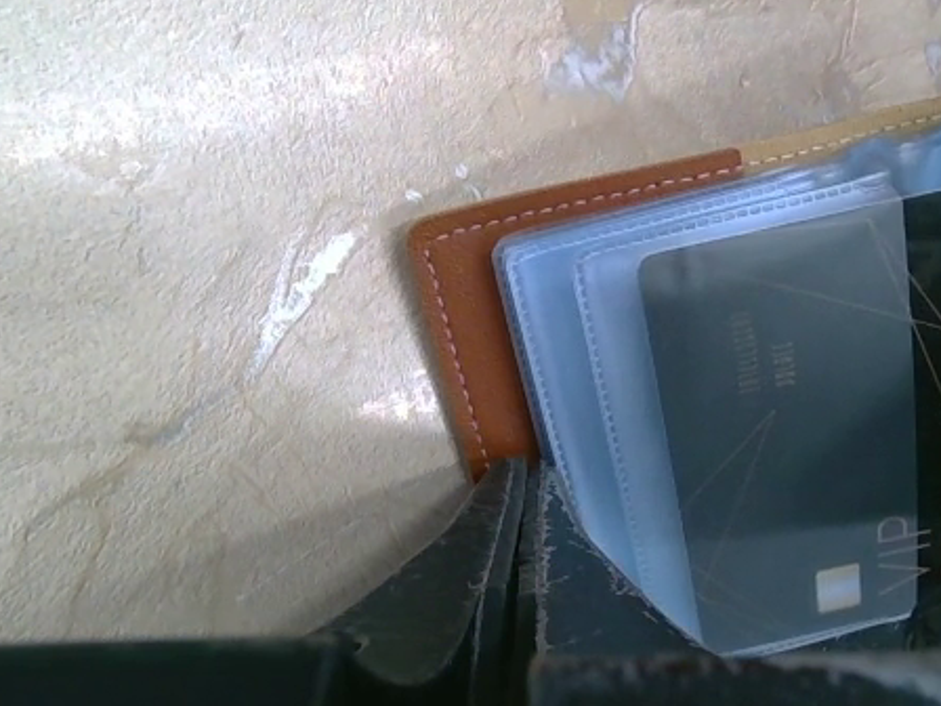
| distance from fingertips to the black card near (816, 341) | 0.056 meters |
